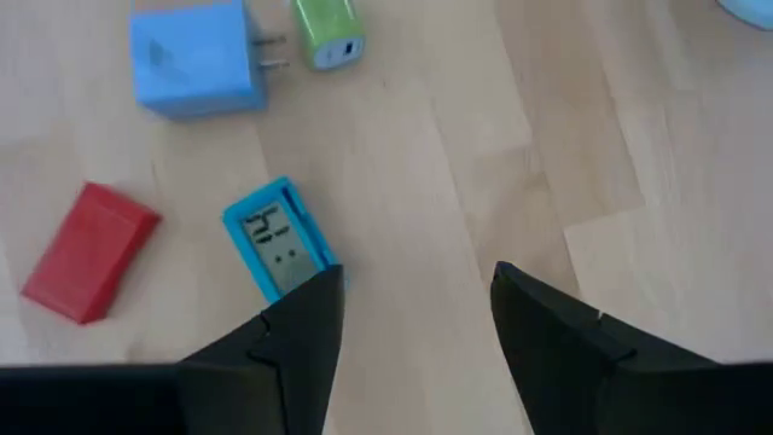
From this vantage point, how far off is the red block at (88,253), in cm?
18.7
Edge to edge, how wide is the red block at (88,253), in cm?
3.5
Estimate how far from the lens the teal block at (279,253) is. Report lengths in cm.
19.2
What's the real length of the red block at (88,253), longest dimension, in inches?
2.5
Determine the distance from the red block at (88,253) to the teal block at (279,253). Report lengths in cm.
9.1
